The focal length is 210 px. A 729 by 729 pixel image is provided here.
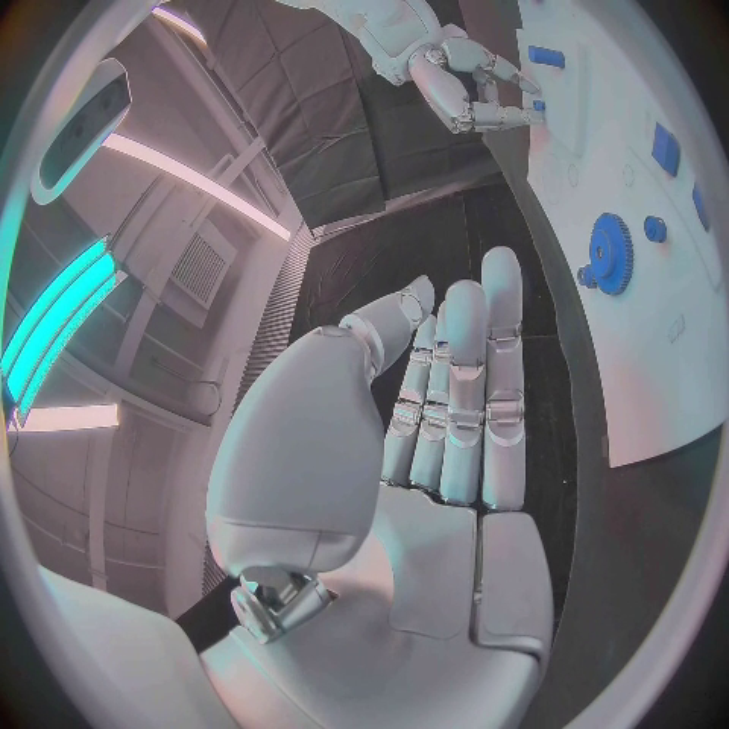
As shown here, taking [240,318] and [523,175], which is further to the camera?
[240,318]

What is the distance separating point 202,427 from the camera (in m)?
1.324

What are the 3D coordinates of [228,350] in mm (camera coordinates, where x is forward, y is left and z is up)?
(1544, 1203, 109)

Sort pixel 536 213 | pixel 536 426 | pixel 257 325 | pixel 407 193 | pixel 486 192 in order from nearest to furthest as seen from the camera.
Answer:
pixel 536 213 → pixel 536 426 → pixel 486 192 → pixel 407 193 → pixel 257 325

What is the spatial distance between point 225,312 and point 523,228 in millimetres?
2357

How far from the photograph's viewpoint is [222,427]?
1290mm

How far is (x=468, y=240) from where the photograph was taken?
0.890 m

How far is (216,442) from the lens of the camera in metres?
1.255

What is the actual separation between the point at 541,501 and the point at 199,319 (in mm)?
2502

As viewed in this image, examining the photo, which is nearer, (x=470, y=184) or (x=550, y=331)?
(x=550, y=331)

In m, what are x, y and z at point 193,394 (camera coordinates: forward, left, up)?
(1.525, 1.636, -0.212)

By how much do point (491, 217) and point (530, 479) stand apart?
994mm

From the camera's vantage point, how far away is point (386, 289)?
1.011m

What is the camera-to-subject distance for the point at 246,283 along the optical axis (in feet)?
5.950

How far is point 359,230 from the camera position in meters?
1.322

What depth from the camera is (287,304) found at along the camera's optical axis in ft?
4.623

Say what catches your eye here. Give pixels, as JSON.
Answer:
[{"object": "gear", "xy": [612, 251]}]

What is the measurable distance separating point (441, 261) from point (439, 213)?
1.097 feet
